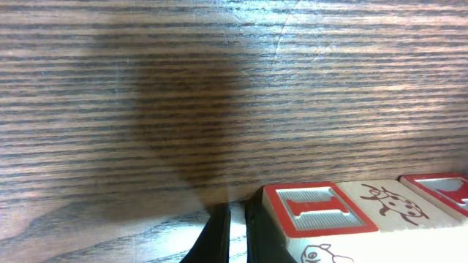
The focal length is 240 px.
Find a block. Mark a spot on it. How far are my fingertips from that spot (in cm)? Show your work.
Where the fingertips would meet: at (232, 216), depth ≈ 9.5 cm
Block: at (324, 226), depth ≈ 7.3 cm
Forward = object depth - fingertip depth = 7.3 - 9.5 = -2.2 cm
Right of the fingertips ≈ 2.9 cm
Down from the fingertips ≈ -0.5 cm
Distance = sqrt(forward^2 + right^2 + down^2) = sqrt((-2.2)^2 + 2.9^2 + (-0.5)^2) = 3.7 cm
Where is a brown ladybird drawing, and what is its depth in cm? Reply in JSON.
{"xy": [397, 204], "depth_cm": 8.5}
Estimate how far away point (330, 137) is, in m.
0.091
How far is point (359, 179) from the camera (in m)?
0.099
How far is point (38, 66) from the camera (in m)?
0.071
